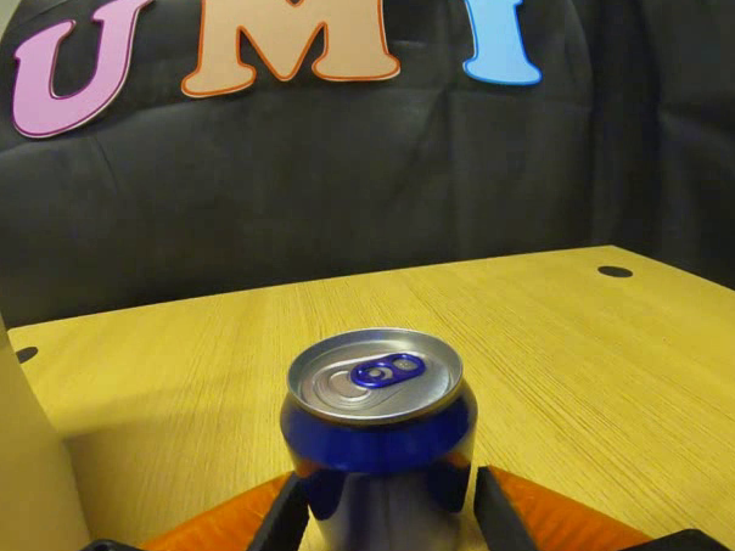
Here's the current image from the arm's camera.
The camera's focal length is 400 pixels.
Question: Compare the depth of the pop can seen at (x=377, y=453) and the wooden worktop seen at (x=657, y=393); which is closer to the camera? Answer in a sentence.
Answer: Checking the pop can seen at (x=377, y=453) against the wooden worktop seen at (x=657, y=393), the one with less depth is the pop can.

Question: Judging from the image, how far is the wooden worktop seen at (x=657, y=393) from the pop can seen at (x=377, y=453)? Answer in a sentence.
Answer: Taking depth into account, the wooden worktop seen at (x=657, y=393) and the pop can seen at (x=377, y=453) are 0.270 metres apart.

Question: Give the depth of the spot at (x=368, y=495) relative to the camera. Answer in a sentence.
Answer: The estimated depth of the spot at (x=368, y=495) from the camera is 0.094 metres.

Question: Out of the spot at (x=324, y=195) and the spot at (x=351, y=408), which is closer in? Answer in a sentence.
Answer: For the spot at (x=324, y=195) versus the spot at (x=351, y=408), closer to the camera is the spot at (x=351, y=408).

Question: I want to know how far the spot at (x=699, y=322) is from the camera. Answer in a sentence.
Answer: Judging by eye, the spot at (x=699, y=322) is 0.331 metres from the camera.

